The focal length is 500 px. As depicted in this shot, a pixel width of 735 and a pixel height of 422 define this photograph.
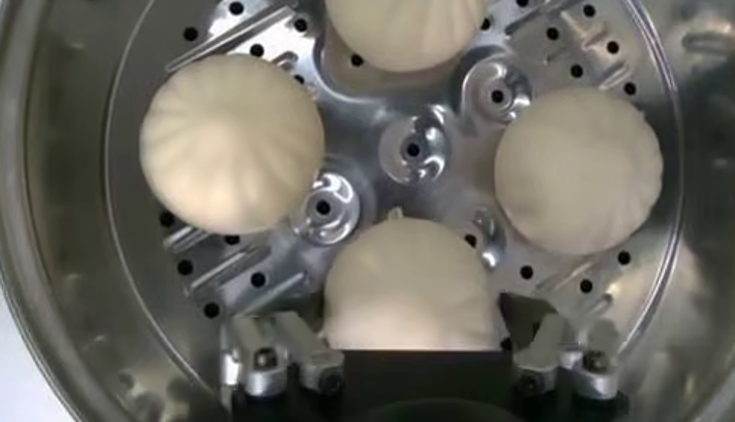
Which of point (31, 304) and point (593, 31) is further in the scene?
point (593, 31)

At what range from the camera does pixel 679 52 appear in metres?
0.226

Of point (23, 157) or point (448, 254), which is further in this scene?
point (448, 254)

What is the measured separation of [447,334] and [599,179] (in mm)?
90

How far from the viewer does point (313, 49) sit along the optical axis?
24.0 cm

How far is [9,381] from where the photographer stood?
369 mm

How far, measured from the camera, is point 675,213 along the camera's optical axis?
0.238 m

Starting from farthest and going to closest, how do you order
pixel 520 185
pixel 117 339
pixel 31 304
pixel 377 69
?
pixel 377 69, pixel 520 185, pixel 117 339, pixel 31 304

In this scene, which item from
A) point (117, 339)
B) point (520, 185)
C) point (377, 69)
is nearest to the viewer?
point (117, 339)

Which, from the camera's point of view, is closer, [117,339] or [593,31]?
[117,339]

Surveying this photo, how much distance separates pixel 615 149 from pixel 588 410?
0.349 ft

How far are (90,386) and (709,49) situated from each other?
272mm

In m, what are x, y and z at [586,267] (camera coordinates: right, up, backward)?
(0.108, -0.028, -0.241)

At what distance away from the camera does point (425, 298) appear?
21.7cm

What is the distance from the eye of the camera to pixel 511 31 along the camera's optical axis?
9.62 inches

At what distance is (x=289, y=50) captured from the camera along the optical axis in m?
0.239

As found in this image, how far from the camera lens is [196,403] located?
212 millimetres

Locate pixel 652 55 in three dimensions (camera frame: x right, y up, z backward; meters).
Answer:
(0.145, 0.079, -0.241)

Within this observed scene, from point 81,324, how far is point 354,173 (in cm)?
12.4

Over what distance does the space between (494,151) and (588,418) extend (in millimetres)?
136

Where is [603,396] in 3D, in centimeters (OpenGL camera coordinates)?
(7.0, -5.5, -14.6)

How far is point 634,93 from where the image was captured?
245 millimetres

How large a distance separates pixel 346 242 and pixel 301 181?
0.046 meters
